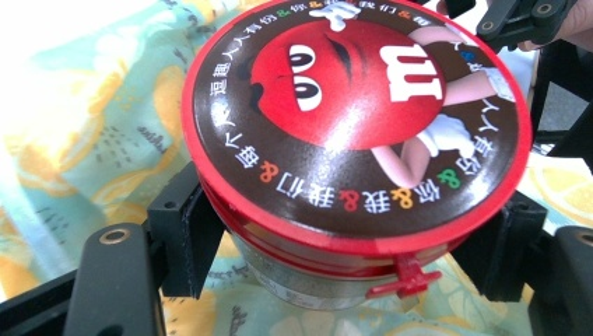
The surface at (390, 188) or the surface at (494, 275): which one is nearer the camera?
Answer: The surface at (390, 188).
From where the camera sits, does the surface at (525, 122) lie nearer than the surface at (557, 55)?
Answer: Yes.
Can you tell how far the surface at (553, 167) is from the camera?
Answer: Approximately 14 cm.
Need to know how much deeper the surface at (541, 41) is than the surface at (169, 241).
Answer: Approximately 8 cm.
